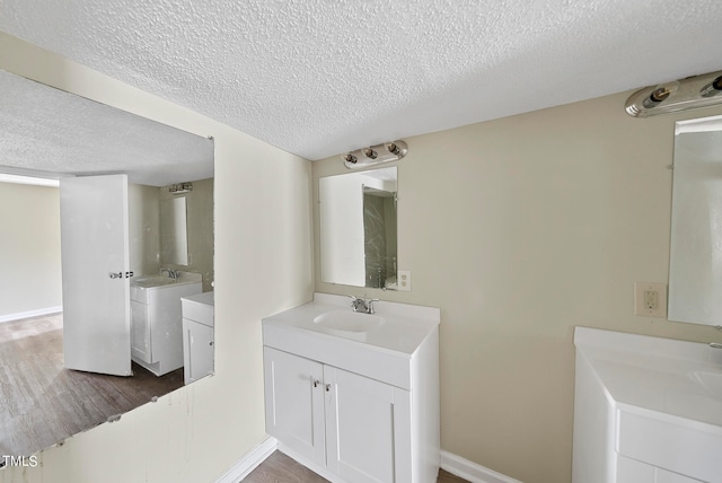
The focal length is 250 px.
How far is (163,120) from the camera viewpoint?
1146mm

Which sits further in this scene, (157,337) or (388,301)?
(388,301)

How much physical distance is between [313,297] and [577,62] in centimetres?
197

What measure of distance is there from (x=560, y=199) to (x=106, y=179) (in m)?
2.04

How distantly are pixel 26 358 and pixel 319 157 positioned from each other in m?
1.73

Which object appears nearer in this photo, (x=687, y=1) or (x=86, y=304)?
(x=687, y=1)

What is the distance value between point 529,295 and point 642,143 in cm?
80

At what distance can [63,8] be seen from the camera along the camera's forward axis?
67 centimetres

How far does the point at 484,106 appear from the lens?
1.22 meters

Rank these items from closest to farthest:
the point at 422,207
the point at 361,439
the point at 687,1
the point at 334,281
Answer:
1. the point at 687,1
2. the point at 361,439
3. the point at 422,207
4. the point at 334,281

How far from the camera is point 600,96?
1.13 metres

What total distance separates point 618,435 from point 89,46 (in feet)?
6.97

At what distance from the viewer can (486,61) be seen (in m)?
0.90

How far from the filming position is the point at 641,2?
0.68m

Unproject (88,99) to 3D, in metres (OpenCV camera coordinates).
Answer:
(-1.01, -0.52, 0.92)

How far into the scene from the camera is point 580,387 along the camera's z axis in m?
1.13

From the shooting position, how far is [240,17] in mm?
703

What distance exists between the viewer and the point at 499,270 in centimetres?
136

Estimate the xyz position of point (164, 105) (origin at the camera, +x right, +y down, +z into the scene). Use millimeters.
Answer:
(-902, -623, 1143)

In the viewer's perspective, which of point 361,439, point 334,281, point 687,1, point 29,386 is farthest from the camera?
point 334,281

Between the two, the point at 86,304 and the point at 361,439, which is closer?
the point at 86,304

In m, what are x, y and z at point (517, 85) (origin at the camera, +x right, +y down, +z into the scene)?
(0.66, -0.66, 1.05)

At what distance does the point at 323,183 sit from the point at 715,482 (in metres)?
2.15
